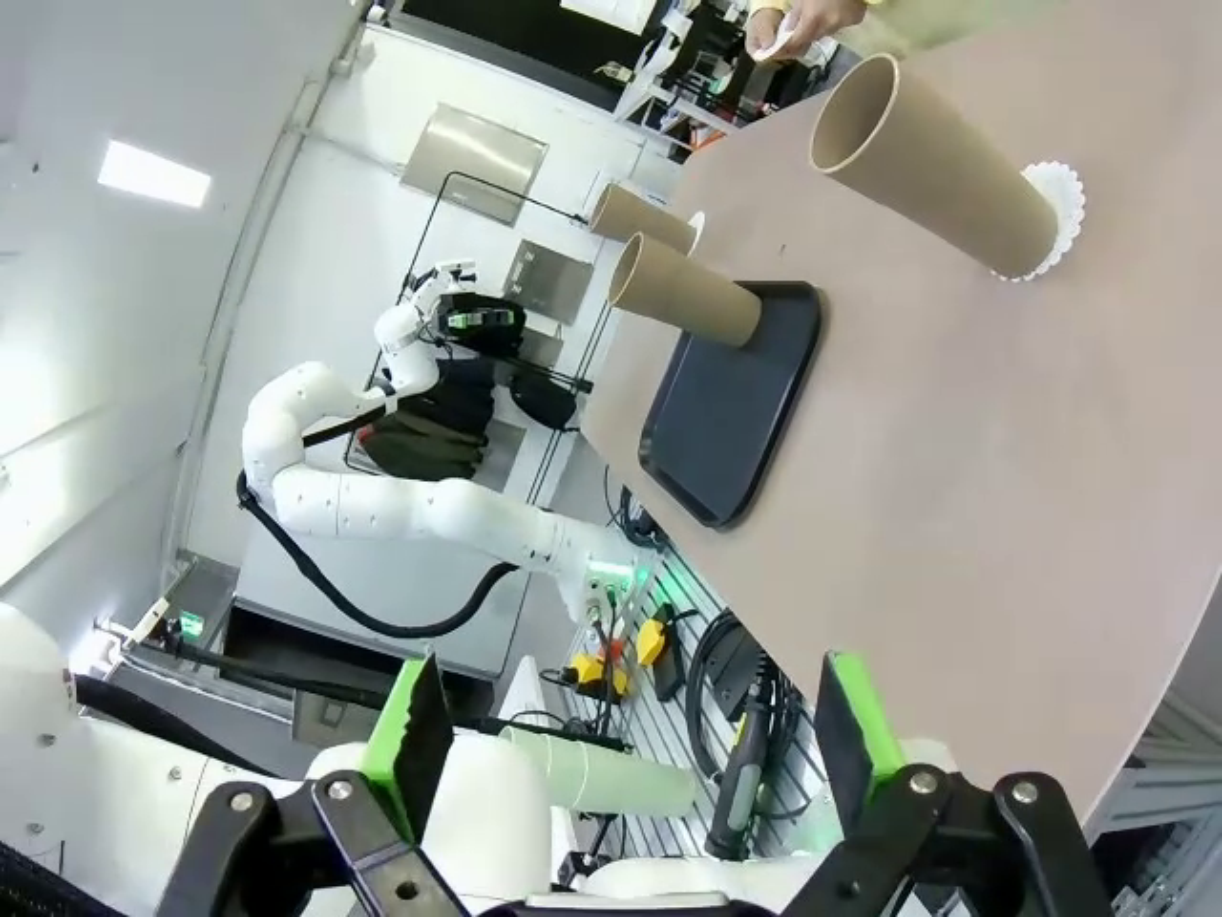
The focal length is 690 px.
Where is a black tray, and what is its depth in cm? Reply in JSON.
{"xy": [715, 425], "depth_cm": 77.9}
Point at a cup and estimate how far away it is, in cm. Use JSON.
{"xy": [892, 142], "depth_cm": 32.0}
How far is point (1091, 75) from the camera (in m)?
0.35
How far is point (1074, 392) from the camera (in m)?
0.34
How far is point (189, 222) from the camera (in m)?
2.93
